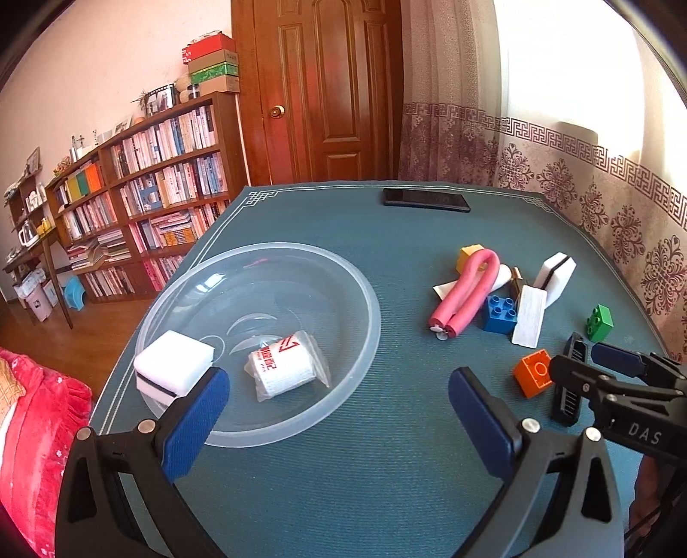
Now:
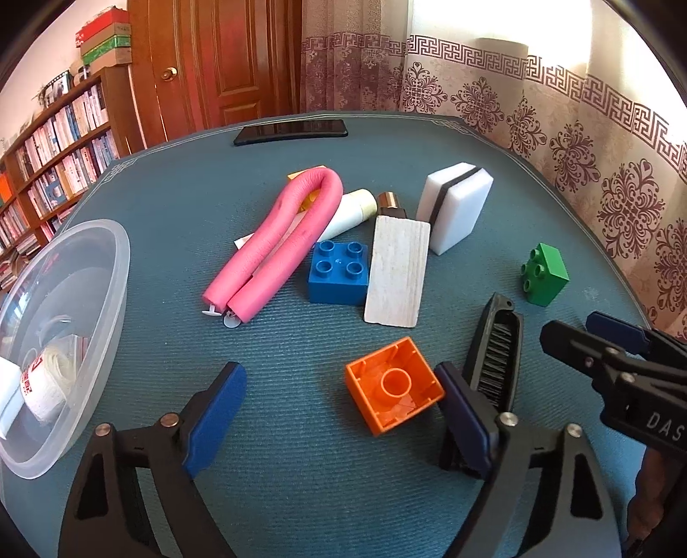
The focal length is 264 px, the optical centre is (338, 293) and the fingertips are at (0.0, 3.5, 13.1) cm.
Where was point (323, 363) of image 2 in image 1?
[495, 363]
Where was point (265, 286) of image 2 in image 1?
[467, 317]
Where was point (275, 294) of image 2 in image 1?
[468, 323]
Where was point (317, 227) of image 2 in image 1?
[489, 287]
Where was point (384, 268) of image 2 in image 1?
[524, 314]
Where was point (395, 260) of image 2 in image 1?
[530, 310]
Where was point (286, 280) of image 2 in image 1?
[474, 315]
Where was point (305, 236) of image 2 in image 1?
[485, 291]
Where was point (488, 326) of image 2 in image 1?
[571, 349]
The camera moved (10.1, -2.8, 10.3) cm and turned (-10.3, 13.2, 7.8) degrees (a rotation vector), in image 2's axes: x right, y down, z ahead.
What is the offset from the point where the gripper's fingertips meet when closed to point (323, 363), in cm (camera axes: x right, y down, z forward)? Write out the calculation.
Same point in image 1: (495, 363)
Lens distortion: too large to triangulate
Estimated depth ≈ 12.7 cm
Right of the camera ≈ -0.8 cm
Down from the camera ≈ 3.5 cm
Offset = (right, down, depth) - fingertips = (-0.8, 3.5, 12.7) - (0.0, 3.5, 13.1) = (-0.8, 0.0, -0.4) cm
Would closing now pinch that exact spot? yes
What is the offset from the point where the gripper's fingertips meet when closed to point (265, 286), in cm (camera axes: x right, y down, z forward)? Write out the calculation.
Same point in image 1: (467, 317)
Lens distortion: too large to triangulate
Estimated depth ≈ 13.5 cm
Right of the camera = (x - centre x) · depth / focal length = (265 - 338) · 13.5 / 264 = -3.7 cm
Down from the camera = (y - centre y) · depth / focal length = (286 - 293) · 13.5 / 264 = -0.4 cm
Offset = (right, down, depth) - fingertips = (-3.7, -0.4, 13.5) - (0.0, 3.5, 13.1) = (-3.7, -3.9, 0.4) cm
Would closing now pinch that exact spot? no
